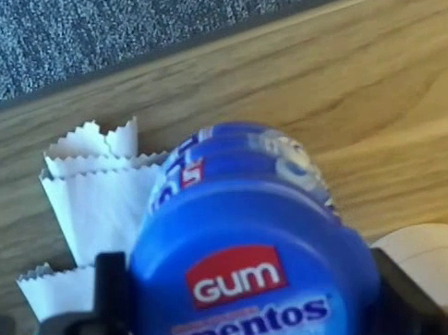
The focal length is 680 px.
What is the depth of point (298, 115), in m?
0.237
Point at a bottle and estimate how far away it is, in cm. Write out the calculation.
Position in the image: (250, 264)
Edge pixels: (140, 232), (364, 316)
Size in the image = √((364 - 140)² + (316 - 232)²) = 239 px
Actual size ≈ 5.1 cm
Depth = focal length · actual size / size in the image = 680 · 5.1 / 239 = 14.5 cm
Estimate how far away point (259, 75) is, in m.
0.232
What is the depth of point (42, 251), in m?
0.265
